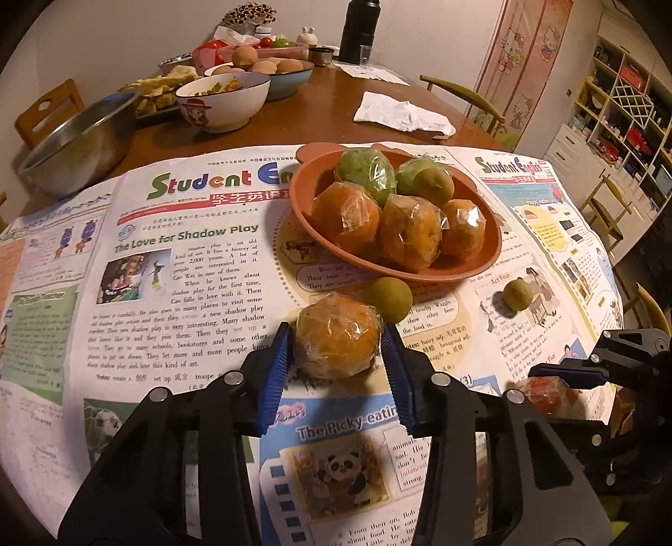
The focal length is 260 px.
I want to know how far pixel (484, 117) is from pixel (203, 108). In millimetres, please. Around 2000 mm.
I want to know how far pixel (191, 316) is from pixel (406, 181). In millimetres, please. Around 162 mm.
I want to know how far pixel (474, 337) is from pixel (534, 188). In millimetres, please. Around 311 mm.
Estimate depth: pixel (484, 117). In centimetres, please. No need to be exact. Around 145 cm.
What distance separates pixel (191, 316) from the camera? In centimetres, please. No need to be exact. Around 12 cm.
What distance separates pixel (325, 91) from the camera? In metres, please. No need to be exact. Around 0.38 m.
